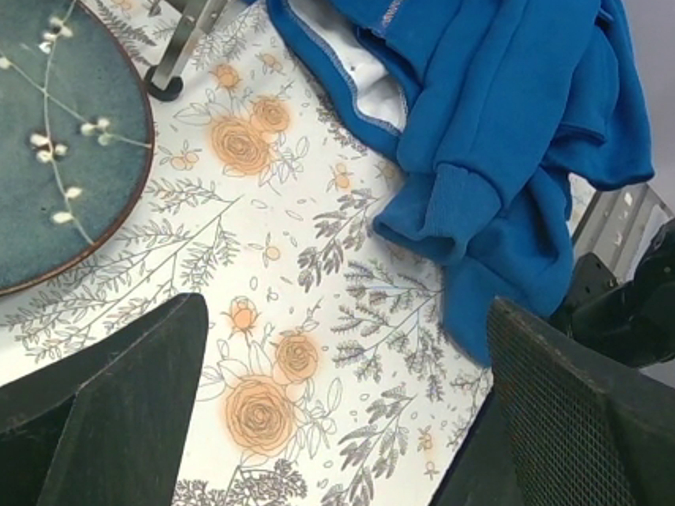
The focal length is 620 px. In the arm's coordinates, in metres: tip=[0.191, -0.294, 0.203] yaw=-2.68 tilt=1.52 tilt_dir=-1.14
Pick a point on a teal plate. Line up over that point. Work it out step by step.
Teal plate: at (3, 122)
Spot straight below the gripper: (116, 478)
Gap right in the picture ≈ -0.097 m
Gap up in the picture ≈ 0.153 m
Picture right, in the arm's axes = (cos(yaw), sin(yaw)) = (cos(-2.68), sin(-2.68)) = (-0.895, -0.445)
Picture up, in the arm's axes = (-sin(yaw), cos(yaw)) = (0.445, -0.895)
Move = gap right × picture right + gap up × picture up = -0.097 × (-0.895, -0.445) + 0.153 × (0.445, -0.895) = (0.155, -0.094) m
Target = tip + move = (0.191, -0.294) + (0.155, -0.094) = (0.346, -0.388) m
Distance to move = √(0.155² + (-0.094)²) = 0.181 m
Already lined up (within 0.02 m)? 0.181 ≥ 0.02, so no
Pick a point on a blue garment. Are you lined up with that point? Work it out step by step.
Blue garment: at (495, 19)
Spot straight below the gripper: (116, 478)
Gap right in the picture ≈ 0.192 m
Gap up in the picture ≈ 0.363 m
Picture right, in the arm's axes = (cos(yaw), sin(yaw)) = (cos(-2.68), sin(-2.68)) = (-0.895, -0.445)
Picture up, in the arm's axes = (-sin(yaw), cos(yaw)) = (0.445, -0.895)
Move = gap right × picture right + gap up × picture up = 0.192 × (-0.895, -0.445) + 0.363 × (0.445, -0.895) = (-0.010, -0.410) m
Target = tip + move = (0.191, -0.294) + (-0.010, -0.410) = (0.181, -0.704) m
Distance to move = √((-0.010)² + (-0.410)²) = 0.410 m
Lined up (within 0.02 m)? 0.410 ≥ 0.02, so no
